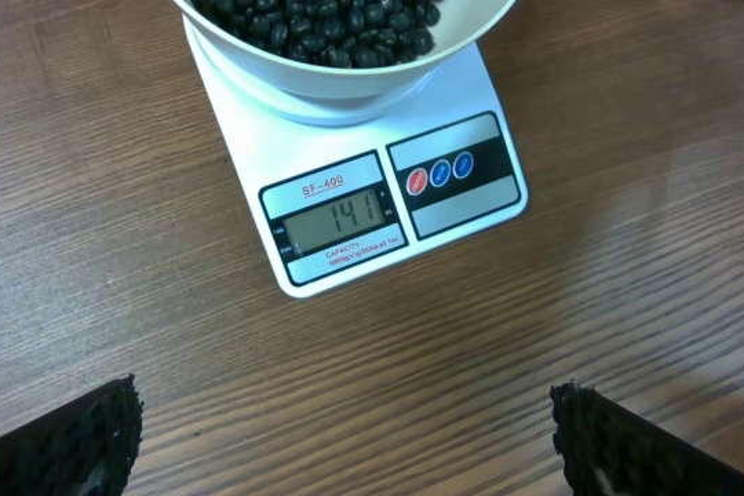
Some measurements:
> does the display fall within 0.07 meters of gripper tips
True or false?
false
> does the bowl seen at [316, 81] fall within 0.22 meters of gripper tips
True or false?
true
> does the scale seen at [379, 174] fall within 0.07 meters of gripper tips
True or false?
false
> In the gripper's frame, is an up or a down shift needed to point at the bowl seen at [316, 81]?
up
